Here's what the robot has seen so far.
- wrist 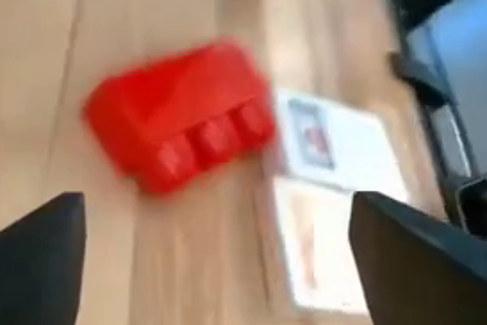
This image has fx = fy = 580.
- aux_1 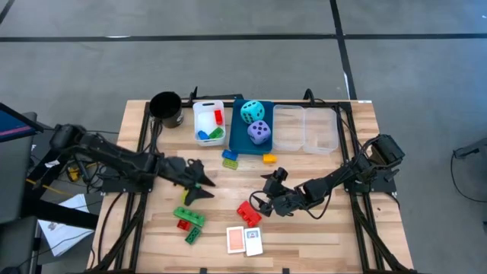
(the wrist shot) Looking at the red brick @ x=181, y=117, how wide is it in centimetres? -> 5.8
